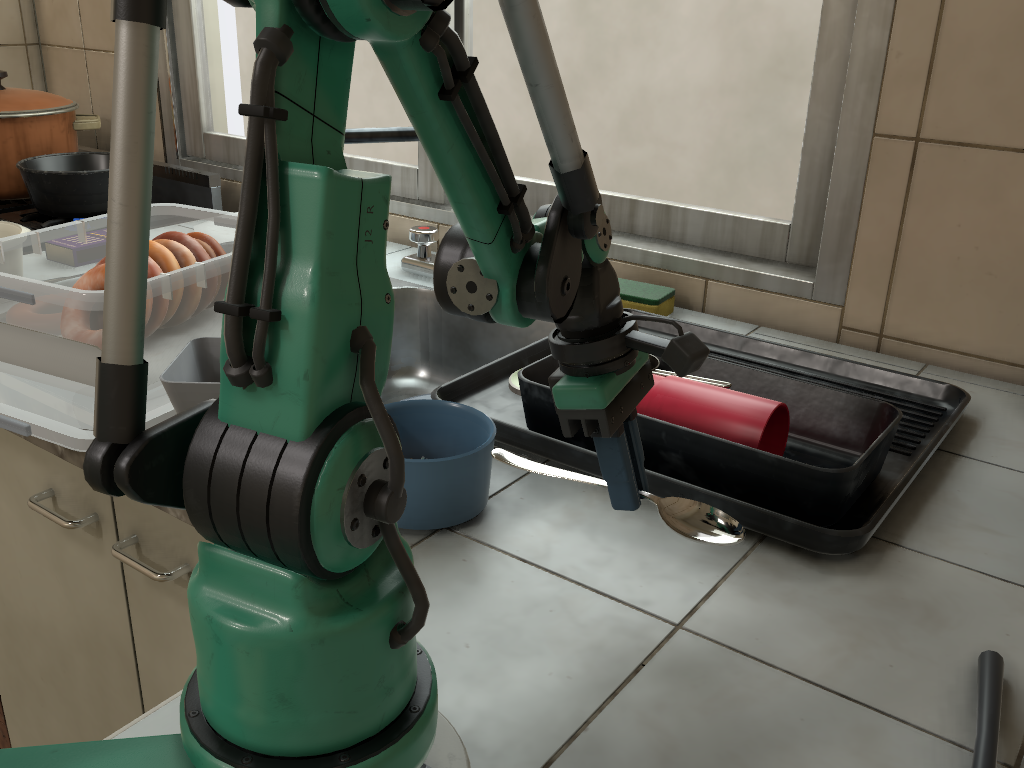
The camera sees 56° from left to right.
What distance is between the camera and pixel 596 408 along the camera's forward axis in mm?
598

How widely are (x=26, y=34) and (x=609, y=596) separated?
6.085 feet

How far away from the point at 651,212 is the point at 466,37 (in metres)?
0.389

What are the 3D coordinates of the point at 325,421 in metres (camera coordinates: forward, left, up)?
(0.358, 0.069, -0.014)

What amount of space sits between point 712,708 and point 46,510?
0.830 metres

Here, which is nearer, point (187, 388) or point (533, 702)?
point (533, 702)

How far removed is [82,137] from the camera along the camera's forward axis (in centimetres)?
198.0

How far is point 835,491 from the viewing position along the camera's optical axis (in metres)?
0.727

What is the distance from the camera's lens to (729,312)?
123.6 cm

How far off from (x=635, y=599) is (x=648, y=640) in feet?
0.146

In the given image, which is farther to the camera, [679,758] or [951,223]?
[951,223]

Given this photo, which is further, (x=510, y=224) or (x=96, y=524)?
(x=96, y=524)

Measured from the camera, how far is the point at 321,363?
349mm

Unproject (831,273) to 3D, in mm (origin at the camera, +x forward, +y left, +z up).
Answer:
(1144, -378, 131)

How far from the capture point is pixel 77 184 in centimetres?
155.0

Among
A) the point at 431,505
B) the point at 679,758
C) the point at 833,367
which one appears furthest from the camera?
the point at 833,367

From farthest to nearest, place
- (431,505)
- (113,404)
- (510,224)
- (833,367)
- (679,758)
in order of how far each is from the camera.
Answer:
(833,367) → (431,505) → (679,758) → (510,224) → (113,404)

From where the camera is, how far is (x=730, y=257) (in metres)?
1.258

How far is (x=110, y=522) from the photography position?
3.526 feet

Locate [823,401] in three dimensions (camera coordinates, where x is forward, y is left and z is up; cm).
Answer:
(87.0, -28.0, -1.6)

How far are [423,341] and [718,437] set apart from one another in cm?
65.5

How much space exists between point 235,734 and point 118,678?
0.907 m

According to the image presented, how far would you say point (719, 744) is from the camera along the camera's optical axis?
0.540 metres
